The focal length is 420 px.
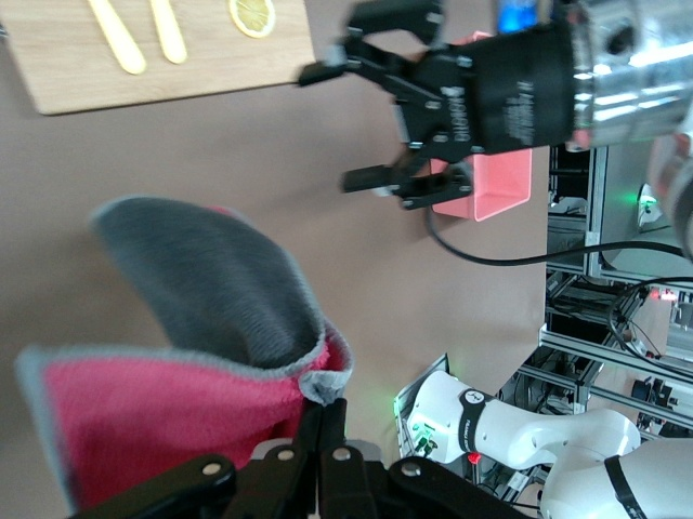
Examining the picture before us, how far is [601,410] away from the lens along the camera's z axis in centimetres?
76.1

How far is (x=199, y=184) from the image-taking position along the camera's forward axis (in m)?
0.498

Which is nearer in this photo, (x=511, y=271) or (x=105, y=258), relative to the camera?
(x=105, y=258)

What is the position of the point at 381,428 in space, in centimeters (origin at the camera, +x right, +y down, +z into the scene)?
(6.5, 33.5, 85.1)

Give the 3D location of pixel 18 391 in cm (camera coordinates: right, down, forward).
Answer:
(-32.1, 12.4, 40.4)

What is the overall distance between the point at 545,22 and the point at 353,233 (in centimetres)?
45.6

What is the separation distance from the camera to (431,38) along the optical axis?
10.84 inches

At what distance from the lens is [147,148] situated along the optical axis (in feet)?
1.475

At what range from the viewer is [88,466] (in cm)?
14.6

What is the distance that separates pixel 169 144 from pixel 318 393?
1.331 feet

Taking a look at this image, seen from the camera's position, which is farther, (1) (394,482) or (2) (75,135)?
(2) (75,135)

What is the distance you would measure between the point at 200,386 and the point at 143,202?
173mm

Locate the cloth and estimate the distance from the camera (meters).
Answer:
(205, 357), 0.153 meters

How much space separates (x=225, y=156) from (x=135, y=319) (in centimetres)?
21.9

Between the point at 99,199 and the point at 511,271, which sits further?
the point at 511,271

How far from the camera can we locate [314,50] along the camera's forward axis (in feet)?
1.900

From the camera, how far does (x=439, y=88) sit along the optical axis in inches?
11.29

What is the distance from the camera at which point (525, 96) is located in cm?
27.0
